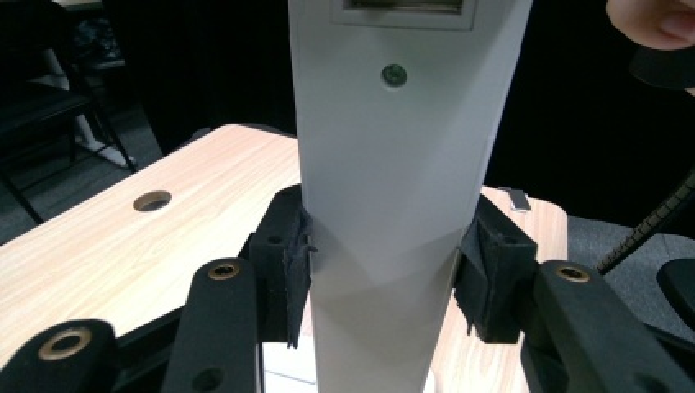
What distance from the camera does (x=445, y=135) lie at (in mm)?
73

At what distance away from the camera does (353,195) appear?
83 mm

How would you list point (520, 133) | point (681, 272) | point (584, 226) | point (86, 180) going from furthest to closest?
point (86, 180)
point (584, 226)
point (520, 133)
point (681, 272)

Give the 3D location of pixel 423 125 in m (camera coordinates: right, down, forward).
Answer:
(0.016, -0.015, 0.073)

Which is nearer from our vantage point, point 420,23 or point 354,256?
point 420,23

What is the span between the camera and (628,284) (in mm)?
1159

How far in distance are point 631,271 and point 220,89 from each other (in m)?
1.720

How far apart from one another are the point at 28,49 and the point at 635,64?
1660 mm

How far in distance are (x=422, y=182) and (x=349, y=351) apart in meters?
0.072

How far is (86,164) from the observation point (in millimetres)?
1711

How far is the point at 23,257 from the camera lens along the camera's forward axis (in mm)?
402

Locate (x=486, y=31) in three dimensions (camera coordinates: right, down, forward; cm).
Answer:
(2.4, -2.9, 6.2)

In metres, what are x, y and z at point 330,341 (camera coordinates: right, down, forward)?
(-0.006, 0.049, 0.119)

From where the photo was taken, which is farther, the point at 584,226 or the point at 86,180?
the point at 86,180

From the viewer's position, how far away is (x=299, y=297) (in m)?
0.084

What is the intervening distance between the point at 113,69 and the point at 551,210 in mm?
1961

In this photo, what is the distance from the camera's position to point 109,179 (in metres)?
1.611

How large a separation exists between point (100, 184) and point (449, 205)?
6.147 feet

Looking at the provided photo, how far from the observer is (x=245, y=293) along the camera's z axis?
0.063 m

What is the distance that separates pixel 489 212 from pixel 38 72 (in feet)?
7.015

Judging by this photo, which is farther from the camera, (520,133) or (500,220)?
(520,133)

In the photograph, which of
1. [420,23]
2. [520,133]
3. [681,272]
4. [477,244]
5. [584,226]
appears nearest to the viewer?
[420,23]

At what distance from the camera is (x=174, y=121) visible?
4.938ft
